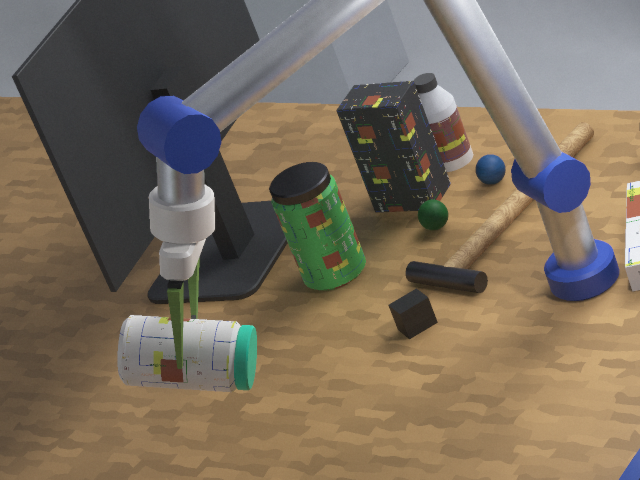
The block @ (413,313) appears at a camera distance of 2.83 m.
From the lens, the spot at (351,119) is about 3.04 m away.
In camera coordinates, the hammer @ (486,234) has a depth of 2.94 m.
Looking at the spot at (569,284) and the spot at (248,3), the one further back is the spot at (248,3).
